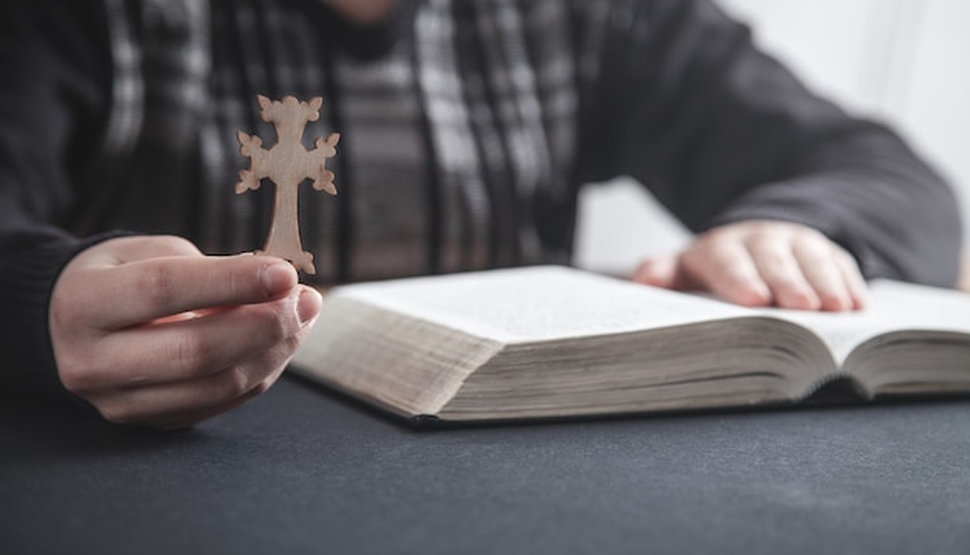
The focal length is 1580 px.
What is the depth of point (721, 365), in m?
0.66
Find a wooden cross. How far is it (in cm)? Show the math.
Position in the image: (287, 171)
Endpoints: (287, 96), (287, 259)
Size in the image = 259 - 96 = 163 px
Physical size ≈ 6.0 cm
Depth = focal length * physical size / size in the image = 1580 * 6.0 / 163 = 58.2 cm
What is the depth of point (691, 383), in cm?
65.3
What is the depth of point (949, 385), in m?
0.71
